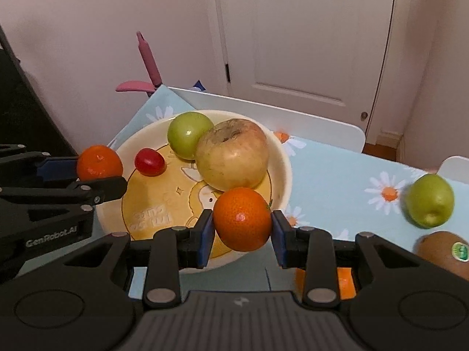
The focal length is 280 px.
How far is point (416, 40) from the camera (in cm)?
86.4
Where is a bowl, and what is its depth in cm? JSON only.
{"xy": [174, 198], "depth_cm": 28.1}
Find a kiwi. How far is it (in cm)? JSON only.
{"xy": [445, 249], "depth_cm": 17.9}
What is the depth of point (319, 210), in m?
0.263
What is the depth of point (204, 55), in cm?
127.8
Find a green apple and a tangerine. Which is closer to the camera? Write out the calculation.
Green apple: at (186, 128), depth ≈ 28.5 cm
Tangerine: at (241, 214), depth ≈ 12.2 cm
Comparison: 12.2 < 28.5
Closer: tangerine
